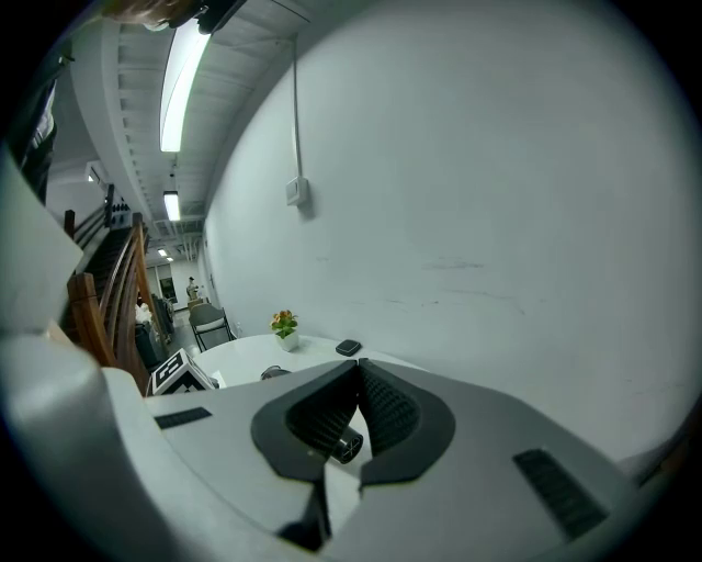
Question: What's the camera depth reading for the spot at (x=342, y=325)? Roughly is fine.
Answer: about 58 cm

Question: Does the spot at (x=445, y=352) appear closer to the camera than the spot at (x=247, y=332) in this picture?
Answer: yep

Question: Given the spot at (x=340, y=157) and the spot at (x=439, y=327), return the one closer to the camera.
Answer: the spot at (x=439, y=327)

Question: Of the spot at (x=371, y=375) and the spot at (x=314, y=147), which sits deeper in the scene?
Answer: the spot at (x=314, y=147)

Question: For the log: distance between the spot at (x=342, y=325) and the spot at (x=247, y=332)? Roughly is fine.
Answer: about 149 cm

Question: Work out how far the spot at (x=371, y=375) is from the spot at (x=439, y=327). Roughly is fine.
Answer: about 35 cm

